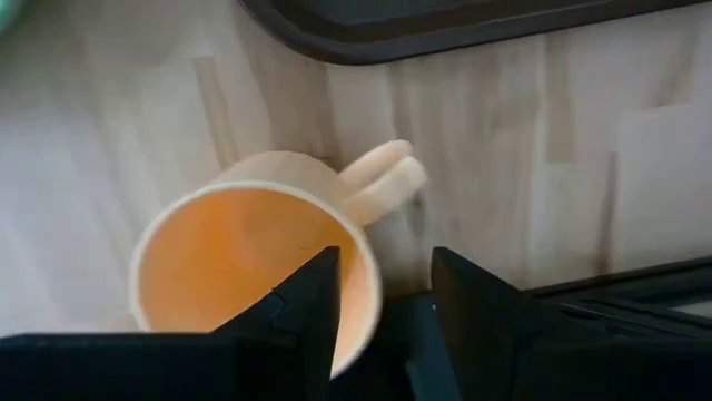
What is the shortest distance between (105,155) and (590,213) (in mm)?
286

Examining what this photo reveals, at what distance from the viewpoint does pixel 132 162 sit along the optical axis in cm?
19.6

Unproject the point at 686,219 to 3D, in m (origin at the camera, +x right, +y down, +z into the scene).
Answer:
(0.211, 0.011, 0.229)

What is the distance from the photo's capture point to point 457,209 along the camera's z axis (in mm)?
217

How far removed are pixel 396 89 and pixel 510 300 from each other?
148mm

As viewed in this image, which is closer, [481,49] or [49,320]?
[481,49]

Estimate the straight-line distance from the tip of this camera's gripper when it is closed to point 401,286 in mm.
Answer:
125

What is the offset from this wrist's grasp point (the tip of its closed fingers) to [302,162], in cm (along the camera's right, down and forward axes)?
(-3.7, -3.9, 6.4)

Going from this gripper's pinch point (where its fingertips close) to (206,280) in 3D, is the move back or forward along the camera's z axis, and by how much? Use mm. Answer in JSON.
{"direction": "forward", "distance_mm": 52}

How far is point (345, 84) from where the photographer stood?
193 mm

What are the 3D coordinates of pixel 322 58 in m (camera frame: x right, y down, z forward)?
(-0.018, -0.069, 0.172)

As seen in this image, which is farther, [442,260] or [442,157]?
[442,157]

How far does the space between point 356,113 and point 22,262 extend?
0.690 feet

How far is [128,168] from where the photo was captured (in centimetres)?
19.7

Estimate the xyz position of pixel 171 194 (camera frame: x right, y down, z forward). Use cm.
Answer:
(-10.5, -0.5, 20.2)

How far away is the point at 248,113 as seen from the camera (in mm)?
194

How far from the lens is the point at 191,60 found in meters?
0.18

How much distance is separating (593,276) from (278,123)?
0.22m

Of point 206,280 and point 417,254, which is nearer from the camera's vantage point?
point 206,280

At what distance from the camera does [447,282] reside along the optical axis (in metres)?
0.09

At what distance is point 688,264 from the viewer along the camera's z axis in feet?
0.77

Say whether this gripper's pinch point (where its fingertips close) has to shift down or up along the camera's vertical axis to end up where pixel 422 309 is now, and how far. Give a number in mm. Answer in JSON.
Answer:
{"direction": "down", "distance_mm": 42}

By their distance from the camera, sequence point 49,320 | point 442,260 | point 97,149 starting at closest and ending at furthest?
point 442,260
point 97,149
point 49,320

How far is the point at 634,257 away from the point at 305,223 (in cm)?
21.5

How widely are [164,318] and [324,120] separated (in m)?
0.12

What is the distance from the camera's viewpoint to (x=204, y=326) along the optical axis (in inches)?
5.78

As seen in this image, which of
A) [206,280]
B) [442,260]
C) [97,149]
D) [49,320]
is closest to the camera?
[442,260]
